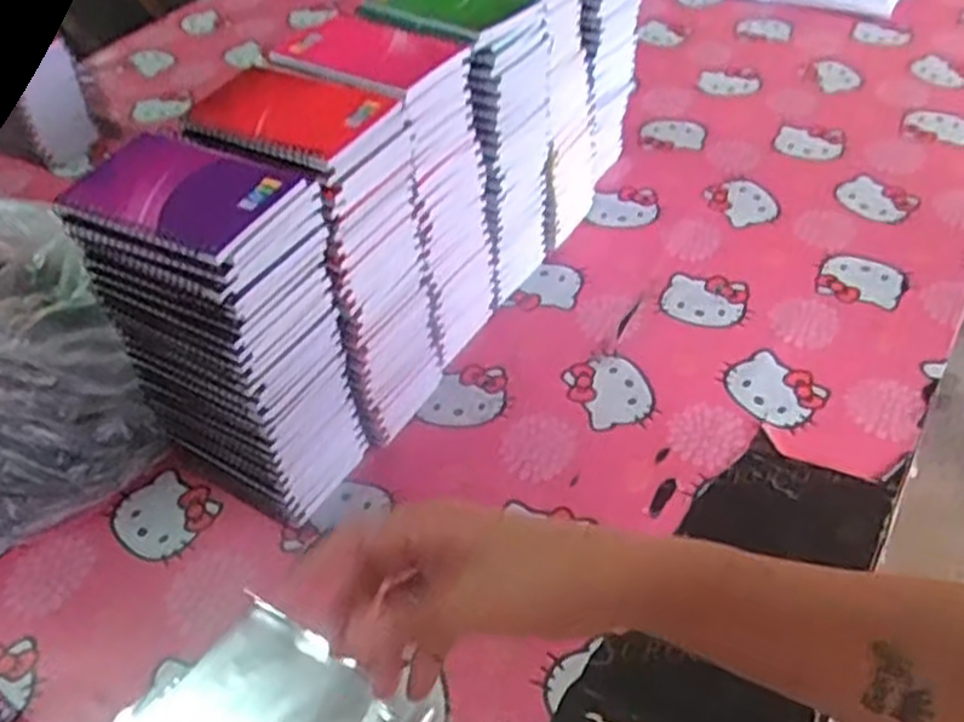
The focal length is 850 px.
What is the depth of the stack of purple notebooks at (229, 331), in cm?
60.4
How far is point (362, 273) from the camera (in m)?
0.608
